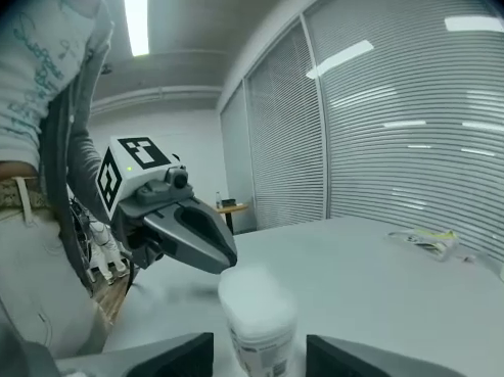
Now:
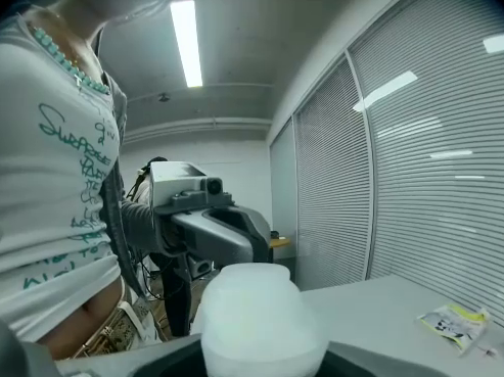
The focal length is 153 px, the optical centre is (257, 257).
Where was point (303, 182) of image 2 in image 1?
[256, 146]
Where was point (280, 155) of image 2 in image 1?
[232, 123]
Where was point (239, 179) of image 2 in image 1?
[190, 149]
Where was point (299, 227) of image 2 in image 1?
[255, 193]
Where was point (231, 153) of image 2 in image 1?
[180, 125]
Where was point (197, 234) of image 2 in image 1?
moved
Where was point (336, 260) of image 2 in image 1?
[294, 217]
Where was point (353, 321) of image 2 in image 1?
[318, 244]
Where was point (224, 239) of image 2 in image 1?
moved
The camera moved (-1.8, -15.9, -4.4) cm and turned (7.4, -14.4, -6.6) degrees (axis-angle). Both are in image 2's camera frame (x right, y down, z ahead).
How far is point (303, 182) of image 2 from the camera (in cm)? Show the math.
Same point in image 1: (256, 146)
Lens distortion: too large to triangulate
Depth ~ 171.2 cm
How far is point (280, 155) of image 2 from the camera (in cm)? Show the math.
Same point in image 1: (232, 123)
Lens distortion: too large to triangulate
Depth ~ 225.7 cm
